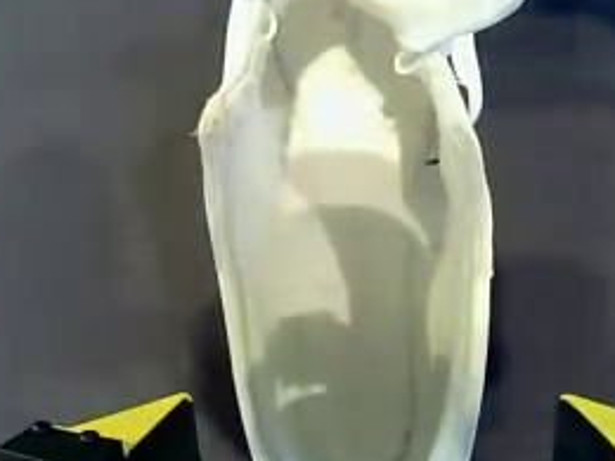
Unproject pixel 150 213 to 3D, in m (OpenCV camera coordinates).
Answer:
(-0.074, -0.007, 0.228)

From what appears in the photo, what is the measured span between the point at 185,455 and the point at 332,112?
156 millimetres

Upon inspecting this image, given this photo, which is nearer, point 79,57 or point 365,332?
point 365,332

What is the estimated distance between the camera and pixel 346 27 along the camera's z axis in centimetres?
21.0

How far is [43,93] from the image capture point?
0.786 feet

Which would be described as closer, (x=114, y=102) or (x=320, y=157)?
(x=320, y=157)

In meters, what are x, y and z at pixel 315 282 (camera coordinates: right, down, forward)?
(0.003, 0.022, 0.213)

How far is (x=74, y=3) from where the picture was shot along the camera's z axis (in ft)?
0.802

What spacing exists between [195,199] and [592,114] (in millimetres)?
200

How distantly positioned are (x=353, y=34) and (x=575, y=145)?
120mm

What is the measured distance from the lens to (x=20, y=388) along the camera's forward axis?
0.734ft

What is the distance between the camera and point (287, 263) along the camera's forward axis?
8.41 inches

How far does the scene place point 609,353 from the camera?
0.205m

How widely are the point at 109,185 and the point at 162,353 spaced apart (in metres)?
0.083

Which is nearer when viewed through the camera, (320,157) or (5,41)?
(320,157)

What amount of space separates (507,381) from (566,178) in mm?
101

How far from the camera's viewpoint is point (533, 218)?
0.215 meters

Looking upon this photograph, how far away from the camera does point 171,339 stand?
0.221 meters

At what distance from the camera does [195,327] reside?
221 millimetres

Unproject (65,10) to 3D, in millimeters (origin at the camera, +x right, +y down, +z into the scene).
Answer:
(-144, -123, 244)

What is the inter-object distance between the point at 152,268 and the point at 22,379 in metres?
0.099
